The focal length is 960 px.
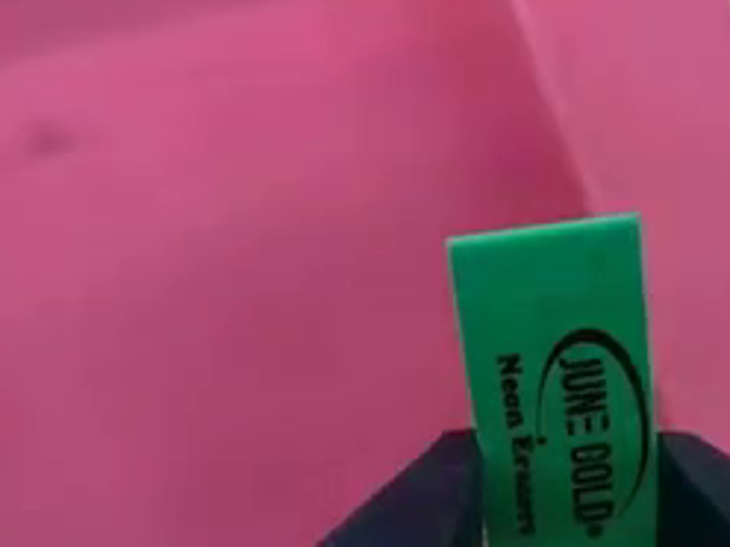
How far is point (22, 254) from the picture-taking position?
0.203 metres

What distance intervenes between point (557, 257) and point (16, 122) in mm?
144

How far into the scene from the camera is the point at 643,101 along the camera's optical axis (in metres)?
0.214

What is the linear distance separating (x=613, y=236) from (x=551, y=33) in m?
0.129

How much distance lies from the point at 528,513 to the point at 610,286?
26mm

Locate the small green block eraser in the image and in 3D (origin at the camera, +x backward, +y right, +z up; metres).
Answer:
(551,366), at (-0.098, 0.020, -0.010)

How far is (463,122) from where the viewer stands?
8.29 inches

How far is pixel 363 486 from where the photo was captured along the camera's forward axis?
0.199 m

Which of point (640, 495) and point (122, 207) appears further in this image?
point (122, 207)

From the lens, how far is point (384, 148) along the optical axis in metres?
0.209

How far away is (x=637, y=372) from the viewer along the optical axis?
0.318 feet

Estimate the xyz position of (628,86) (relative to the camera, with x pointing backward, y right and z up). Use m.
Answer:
(-0.214, 0.060, 0.043)

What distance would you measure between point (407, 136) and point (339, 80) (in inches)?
0.74

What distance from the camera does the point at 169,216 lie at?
20.5 centimetres

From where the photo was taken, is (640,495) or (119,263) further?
(119,263)

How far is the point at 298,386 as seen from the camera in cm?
20.2

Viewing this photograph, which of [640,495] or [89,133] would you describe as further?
[89,133]

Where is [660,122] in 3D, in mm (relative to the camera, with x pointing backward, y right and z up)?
(-213, 68, 35)
